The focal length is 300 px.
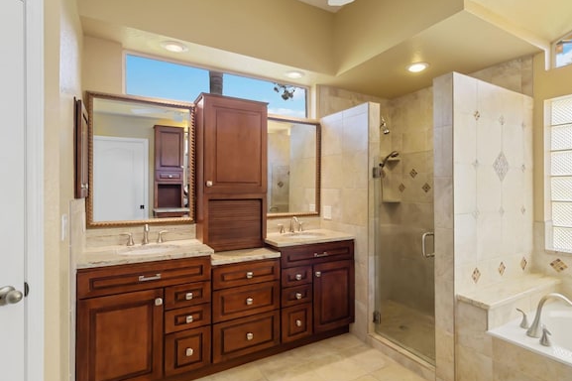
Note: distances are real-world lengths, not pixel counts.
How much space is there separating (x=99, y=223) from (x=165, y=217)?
18.0 inches

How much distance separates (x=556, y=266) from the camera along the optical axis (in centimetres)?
236

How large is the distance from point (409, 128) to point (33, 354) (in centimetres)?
361

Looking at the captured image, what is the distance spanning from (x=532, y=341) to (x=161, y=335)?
225 centimetres

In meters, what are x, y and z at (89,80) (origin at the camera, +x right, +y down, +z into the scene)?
(-1.47, -0.82, 2.30)

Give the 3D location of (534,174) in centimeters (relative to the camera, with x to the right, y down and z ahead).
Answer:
(210, -14, 248)

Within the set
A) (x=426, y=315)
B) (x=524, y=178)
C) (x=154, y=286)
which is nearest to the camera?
(x=154, y=286)

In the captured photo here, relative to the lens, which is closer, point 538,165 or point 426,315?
point 538,165

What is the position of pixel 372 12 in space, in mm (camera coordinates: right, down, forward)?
(742, -1525, 2568)

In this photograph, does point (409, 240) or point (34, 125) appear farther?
point (409, 240)

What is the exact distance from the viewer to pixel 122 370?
187cm

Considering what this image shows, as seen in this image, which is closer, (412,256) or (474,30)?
(474,30)

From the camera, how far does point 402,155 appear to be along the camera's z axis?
3524 millimetres

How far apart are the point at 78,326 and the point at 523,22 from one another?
11.9 ft

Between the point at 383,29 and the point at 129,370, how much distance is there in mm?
3076

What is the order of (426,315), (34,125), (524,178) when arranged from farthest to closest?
1. (426,315)
2. (524,178)
3. (34,125)

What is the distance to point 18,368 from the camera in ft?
4.18

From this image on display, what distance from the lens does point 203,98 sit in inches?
95.0

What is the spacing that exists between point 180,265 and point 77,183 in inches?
31.3

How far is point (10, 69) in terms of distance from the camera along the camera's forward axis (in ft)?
4.18

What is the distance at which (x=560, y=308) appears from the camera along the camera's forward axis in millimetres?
2154

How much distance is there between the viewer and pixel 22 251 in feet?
4.25

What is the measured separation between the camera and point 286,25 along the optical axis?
278 cm
